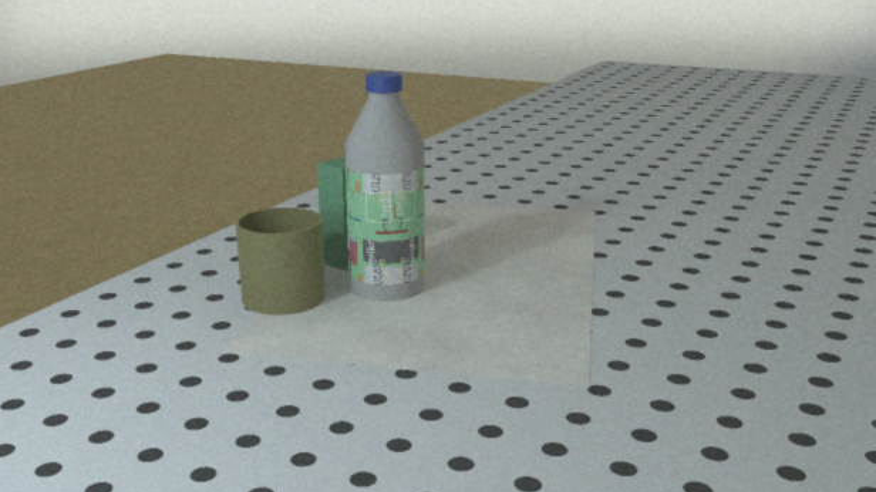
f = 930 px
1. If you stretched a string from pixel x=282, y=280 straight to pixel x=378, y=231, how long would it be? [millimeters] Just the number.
90
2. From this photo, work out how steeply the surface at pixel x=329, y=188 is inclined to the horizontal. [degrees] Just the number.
90
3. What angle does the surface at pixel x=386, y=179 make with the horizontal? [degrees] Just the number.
90
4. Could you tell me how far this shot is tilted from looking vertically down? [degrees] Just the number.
70
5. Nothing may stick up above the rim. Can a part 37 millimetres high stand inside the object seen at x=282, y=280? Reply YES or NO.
YES
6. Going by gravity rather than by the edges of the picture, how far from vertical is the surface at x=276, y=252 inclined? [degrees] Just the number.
0
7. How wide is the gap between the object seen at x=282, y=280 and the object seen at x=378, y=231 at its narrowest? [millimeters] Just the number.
22
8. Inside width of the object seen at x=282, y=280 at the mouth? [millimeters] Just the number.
68
